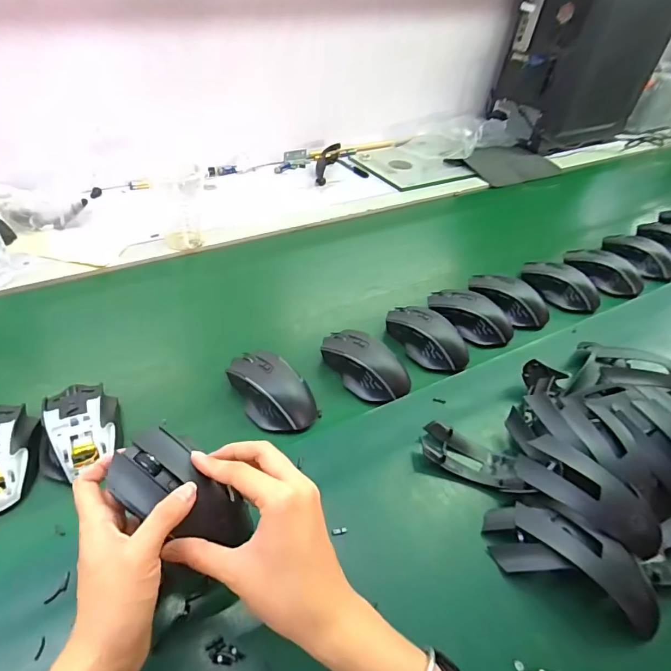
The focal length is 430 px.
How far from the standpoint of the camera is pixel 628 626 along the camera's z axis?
13.79 inches

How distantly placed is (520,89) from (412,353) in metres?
0.912

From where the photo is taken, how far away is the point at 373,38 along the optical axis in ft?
3.155

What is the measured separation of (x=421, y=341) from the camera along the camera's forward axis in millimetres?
559

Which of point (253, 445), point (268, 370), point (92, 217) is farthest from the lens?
point (92, 217)

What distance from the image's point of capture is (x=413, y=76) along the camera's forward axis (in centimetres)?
106.7

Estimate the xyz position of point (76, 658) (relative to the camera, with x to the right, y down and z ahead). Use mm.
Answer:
(-143, 177, 225)

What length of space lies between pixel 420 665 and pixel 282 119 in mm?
970

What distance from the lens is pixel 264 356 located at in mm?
501

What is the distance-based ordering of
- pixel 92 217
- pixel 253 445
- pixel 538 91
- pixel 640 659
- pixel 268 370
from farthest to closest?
1. pixel 538 91
2. pixel 92 217
3. pixel 268 370
4. pixel 640 659
5. pixel 253 445

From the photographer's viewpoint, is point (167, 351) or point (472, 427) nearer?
point (472, 427)

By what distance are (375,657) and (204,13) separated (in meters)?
0.944

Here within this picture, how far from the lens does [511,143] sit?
1177 millimetres

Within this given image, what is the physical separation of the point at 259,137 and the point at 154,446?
0.807 meters

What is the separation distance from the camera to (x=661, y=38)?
112.9 cm

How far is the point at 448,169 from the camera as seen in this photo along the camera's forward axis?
3.396ft

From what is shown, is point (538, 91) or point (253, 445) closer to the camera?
point (253, 445)

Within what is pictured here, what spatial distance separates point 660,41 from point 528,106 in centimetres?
34.7

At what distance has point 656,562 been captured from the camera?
40.3 centimetres

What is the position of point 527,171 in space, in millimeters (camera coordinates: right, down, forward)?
(445, -389, 1074)

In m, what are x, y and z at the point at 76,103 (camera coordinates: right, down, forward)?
(-0.463, -0.414, 0.719)

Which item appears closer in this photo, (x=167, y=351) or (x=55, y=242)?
(x=55, y=242)

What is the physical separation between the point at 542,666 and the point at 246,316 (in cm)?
71.9
